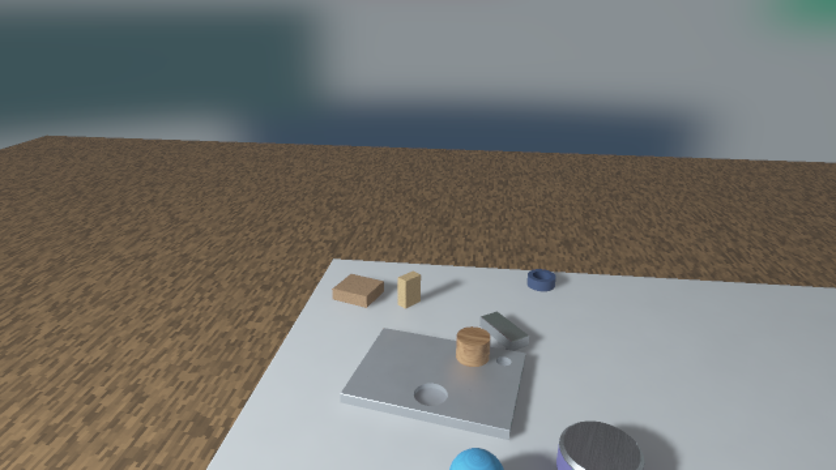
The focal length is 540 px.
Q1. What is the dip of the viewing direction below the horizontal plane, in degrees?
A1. 23

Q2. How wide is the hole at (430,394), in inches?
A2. 1.7

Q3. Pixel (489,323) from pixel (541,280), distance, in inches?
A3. 6.8

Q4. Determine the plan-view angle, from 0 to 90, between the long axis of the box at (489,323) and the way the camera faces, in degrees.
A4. 29

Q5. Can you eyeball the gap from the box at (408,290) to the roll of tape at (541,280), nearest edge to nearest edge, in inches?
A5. 7.8

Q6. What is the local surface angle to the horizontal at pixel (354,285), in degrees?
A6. 0

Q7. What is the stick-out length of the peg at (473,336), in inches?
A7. 1.3

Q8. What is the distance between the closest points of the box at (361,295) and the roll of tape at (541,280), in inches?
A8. 10.0

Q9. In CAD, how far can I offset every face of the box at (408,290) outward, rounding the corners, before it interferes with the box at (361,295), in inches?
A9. 1.6

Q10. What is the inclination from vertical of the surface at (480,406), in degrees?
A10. 90

